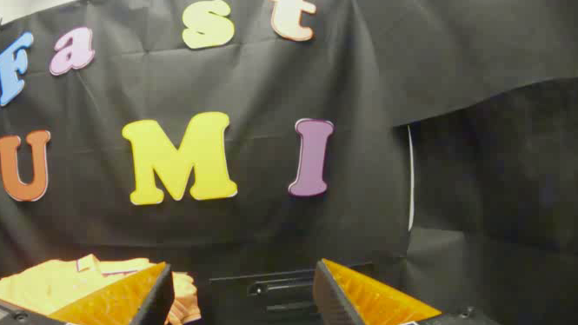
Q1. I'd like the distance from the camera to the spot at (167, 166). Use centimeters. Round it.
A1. The depth of the spot at (167, 166) is 85 cm.

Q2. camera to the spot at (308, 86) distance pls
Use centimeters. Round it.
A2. Judging by eye, the spot at (308, 86) is 95 cm from the camera.

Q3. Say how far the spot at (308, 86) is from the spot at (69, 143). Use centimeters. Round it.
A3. The distance from the spot at (308, 86) to the spot at (69, 143) is 90 cm.

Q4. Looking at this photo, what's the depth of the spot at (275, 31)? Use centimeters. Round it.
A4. The camera depth at the spot at (275, 31) is 92 cm.

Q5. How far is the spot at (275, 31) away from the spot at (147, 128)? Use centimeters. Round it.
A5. The estimated distance from the spot at (147, 128) to the spot at (275, 31) is 61 cm.

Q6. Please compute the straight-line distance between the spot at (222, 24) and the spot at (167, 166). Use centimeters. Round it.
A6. Taking depth into account, the spot at (222, 24) and the spot at (167, 166) are 62 cm apart.

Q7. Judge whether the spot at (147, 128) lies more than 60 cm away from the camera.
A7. Yes.

